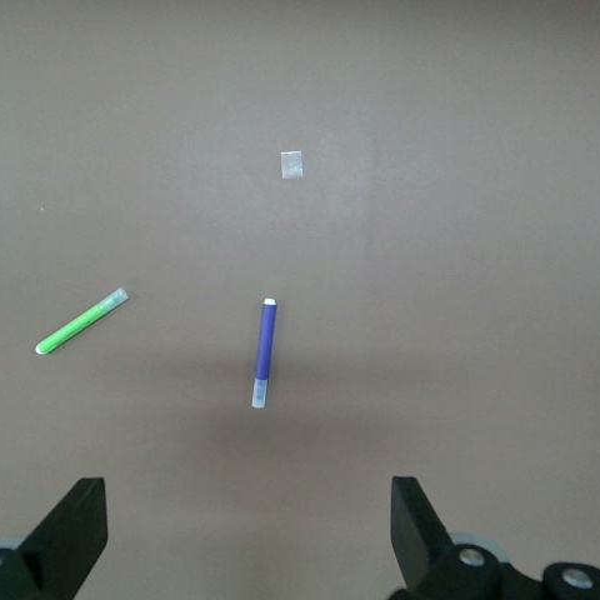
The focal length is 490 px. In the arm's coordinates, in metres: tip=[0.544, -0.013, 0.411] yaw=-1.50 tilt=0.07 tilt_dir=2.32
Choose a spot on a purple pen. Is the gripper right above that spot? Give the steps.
Purple pen: at (269, 306)
Where the gripper would land: (291, 310)
Gap right in the picture ≈ -0.025 m
Gap up in the picture ≈ 0.007 m
Picture right, in the arm's axes = (cos(yaw), sin(yaw)) = (cos(-1.50), sin(-1.50)) = (0.071, -0.997)
Picture up, in the arm's axes = (-sin(yaw), cos(yaw)) = (0.997, 0.071)
Move = gap right * picture right + gap up * picture up = -0.025 * (0.071, -0.997) + 0.007 * (0.997, 0.071) = (0.005, 0.025) m
Target = tip + move = (0.544, -0.013) + (0.005, 0.025) = (0.549, 0.012) m
Distance to move = sqrt(0.005^2 + 0.025^2) = 0.025 m
Lined up (within 0.02 m)? 0.025 >= 0.02, so no
